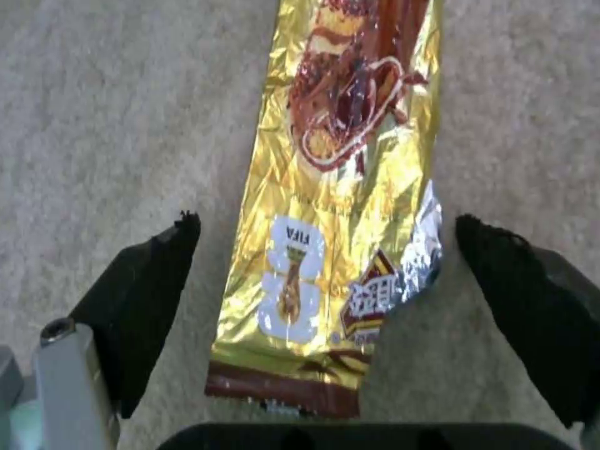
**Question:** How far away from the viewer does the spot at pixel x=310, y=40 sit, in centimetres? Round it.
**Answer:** I'd say 12 centimetres.

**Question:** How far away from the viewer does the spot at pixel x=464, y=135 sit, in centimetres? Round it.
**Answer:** I'd say 13 centimetres.

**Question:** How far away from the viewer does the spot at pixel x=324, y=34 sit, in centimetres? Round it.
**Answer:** I'd say 12 centimetres.

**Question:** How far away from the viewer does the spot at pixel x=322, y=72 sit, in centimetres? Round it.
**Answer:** I'd say 11 centimetres.

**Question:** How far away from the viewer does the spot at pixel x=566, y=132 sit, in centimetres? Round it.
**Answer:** I'd say 12 centimetres.

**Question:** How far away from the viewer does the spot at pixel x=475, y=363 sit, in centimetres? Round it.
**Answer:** I'd say 11 centimetres.

